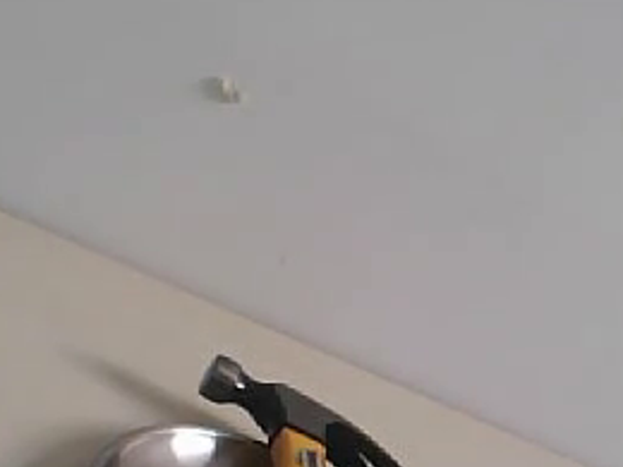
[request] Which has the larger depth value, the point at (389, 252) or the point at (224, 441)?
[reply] point at (389, 252)
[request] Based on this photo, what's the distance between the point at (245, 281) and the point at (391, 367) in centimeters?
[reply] 11.8
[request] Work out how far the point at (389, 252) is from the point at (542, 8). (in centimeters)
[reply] 16.8
